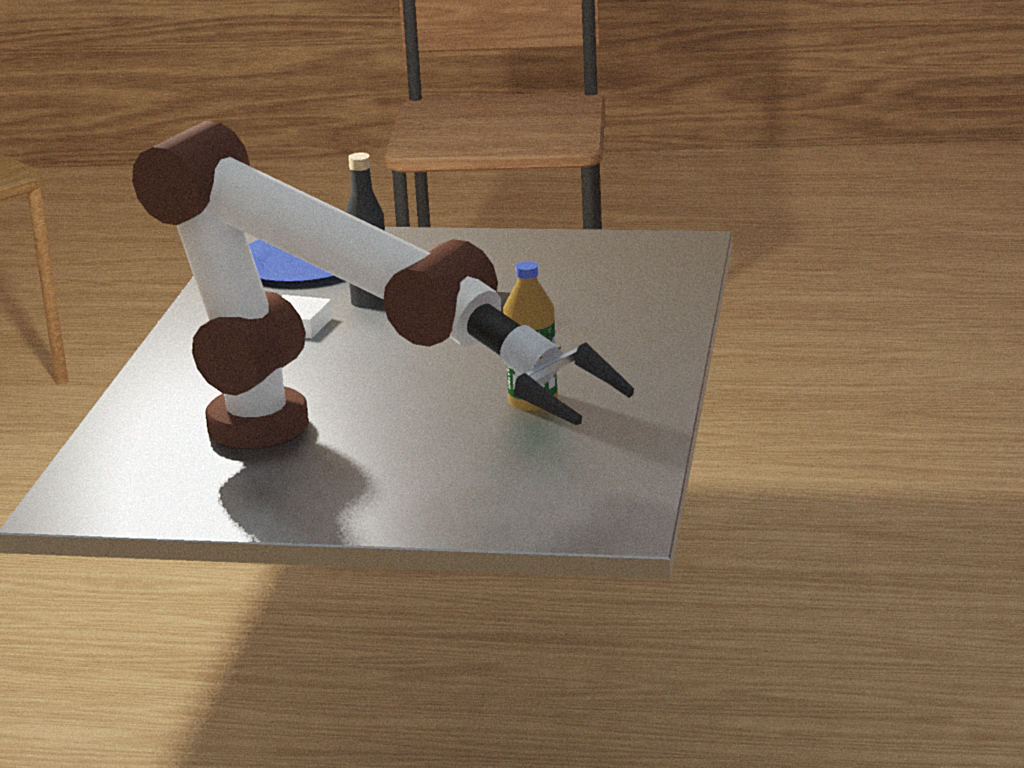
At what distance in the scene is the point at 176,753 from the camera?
10.886 feet

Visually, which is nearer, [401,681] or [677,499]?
[677,499]

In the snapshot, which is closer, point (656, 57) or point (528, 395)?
point (528, 395)

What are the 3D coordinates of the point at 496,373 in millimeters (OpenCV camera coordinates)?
(-22, -15, 3063)

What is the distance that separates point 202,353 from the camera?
2.86 metres

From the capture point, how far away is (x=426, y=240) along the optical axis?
354.8cm

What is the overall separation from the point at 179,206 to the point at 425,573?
3.868 feet

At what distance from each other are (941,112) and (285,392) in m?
3.15

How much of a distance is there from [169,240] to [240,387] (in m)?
2.55

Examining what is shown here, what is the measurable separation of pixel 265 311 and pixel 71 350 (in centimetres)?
198.5

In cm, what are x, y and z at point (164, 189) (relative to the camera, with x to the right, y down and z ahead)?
(-44.1, -24.7, 277.8)

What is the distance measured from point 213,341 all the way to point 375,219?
48.6cm

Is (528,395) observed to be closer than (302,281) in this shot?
Yes

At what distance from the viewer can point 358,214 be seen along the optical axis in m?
3.24

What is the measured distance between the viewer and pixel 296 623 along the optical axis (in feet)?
11.97

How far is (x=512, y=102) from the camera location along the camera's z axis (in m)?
4.68

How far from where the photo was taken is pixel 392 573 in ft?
12.43

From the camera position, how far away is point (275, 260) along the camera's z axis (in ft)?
11.44

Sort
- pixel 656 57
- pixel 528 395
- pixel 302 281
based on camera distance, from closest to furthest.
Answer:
pixel 528 395 < pixel 302 281 < pixel 656 57

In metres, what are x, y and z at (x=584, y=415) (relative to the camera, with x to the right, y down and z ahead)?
(0.097, 0.042, 2.926)

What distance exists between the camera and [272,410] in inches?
113.97

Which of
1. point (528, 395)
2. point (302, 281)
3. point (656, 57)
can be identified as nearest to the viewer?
point (528, 395)

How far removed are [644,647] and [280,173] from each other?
2553mm
